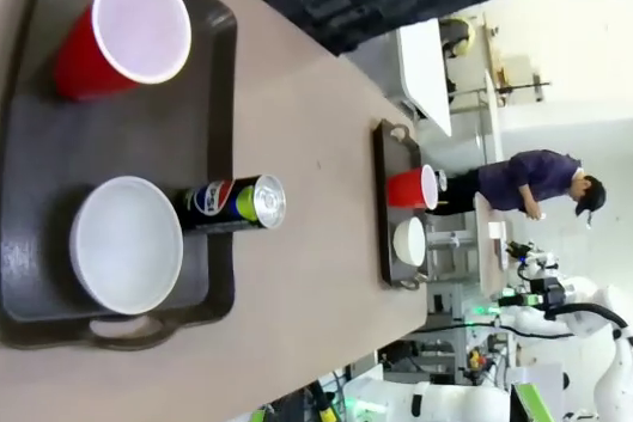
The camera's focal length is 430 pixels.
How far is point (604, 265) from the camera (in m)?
4.692
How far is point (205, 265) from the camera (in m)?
0.488
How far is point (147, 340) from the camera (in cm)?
40.0
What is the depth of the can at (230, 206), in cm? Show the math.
True size ~ 5.1 cm
Endpoints: (227, 180), (234, 231)
Apparent size = sqrt((234 - 227)**2 + (231 - 180)**2) = 51 px
Depth = focal length * true size / apparent size = 430 * 5.1 / 51 = 43.0 cm
